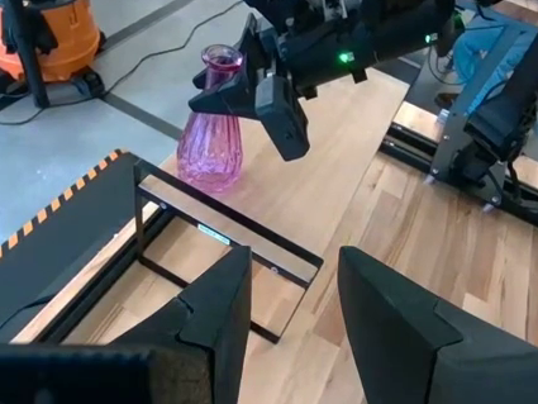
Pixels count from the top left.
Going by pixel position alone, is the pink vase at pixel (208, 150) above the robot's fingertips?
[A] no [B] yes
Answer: B
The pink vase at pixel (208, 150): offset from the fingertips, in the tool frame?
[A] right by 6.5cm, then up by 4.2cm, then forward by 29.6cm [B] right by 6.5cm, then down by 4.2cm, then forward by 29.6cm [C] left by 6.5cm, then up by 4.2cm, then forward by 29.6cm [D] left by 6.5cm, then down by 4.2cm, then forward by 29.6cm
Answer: D
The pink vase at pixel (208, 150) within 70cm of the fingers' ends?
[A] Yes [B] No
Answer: A
